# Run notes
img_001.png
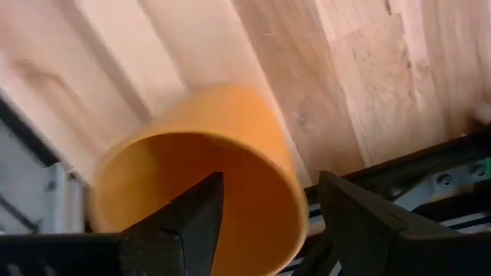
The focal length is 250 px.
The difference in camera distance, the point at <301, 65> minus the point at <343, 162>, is -3.4 centimeters.
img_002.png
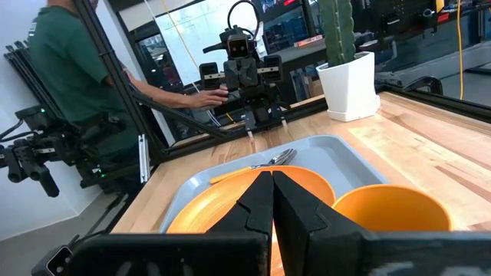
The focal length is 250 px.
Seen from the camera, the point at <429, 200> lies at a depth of 18.3 centimeters.
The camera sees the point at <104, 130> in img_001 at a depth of 19.7 centimeters.
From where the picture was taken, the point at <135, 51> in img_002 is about 356.7 centimeters away.
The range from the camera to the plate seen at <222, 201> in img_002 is 44.0 centimeters.
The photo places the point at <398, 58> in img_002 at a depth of 355.7 centimeters.
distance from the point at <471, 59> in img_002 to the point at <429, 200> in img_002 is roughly 431.9 centimeters
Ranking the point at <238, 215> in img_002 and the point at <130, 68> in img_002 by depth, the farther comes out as the point at <130, 68> in img_002.
